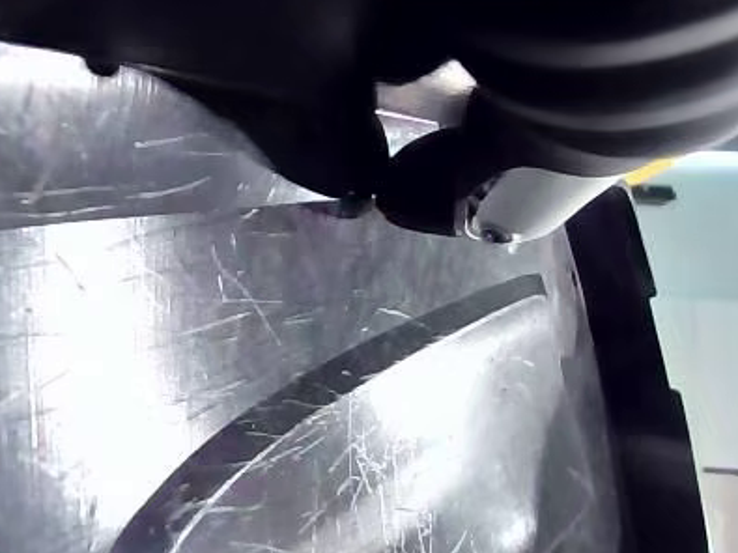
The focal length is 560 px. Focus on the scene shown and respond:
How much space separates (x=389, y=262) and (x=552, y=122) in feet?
0.204

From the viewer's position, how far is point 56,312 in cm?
7.3

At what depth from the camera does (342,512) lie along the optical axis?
0.110 m

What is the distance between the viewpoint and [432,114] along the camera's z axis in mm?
121

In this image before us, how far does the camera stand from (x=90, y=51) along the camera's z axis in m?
0.072

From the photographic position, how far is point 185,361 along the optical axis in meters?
0.088

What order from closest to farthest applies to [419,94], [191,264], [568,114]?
[568,114] < [191,264] < [419,94]

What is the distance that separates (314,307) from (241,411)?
0.081 ft

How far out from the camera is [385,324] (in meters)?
0.124

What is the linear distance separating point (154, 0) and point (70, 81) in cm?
1.6

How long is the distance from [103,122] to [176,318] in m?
0.032

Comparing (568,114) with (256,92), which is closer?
(568,114)

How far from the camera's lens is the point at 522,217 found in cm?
9.2

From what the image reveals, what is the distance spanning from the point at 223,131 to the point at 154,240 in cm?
2.2

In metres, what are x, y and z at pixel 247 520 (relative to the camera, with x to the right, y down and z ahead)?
(-0.021, 0.041, 0.094)

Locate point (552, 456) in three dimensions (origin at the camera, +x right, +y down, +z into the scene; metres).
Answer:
(0.050, 0.050, 0.167)

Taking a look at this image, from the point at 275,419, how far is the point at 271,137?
0.051 meters

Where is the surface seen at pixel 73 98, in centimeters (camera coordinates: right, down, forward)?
(-4.2, -2.5, 7.3)

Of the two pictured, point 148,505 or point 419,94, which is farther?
point 419,94

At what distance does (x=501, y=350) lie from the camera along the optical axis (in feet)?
0.505

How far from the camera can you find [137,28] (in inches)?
2.90

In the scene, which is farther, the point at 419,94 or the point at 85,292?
the point at 419,94

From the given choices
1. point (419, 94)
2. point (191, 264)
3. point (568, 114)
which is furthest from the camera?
point (419, 94)
